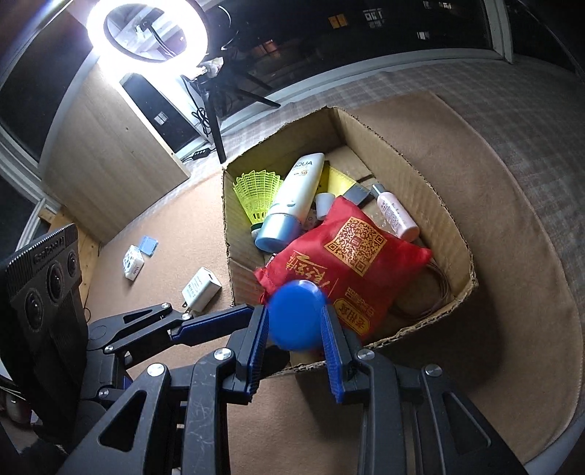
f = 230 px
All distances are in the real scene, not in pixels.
[INFO] distance between the spot at x=248, y=258 and the spot at x=382, y=315: 0.14 metres.
[INFO] the spot at x=359, y=186 camera distance: 0.23 metres.
[INFO] the spot at x=167, y=350 camera range: 0.27 metres.
[INFO] the spot at x=328, y=423 observed depth: 0.15 metres.
[INFO] the spot at x=152, y=203 depth: 0.53 metres.
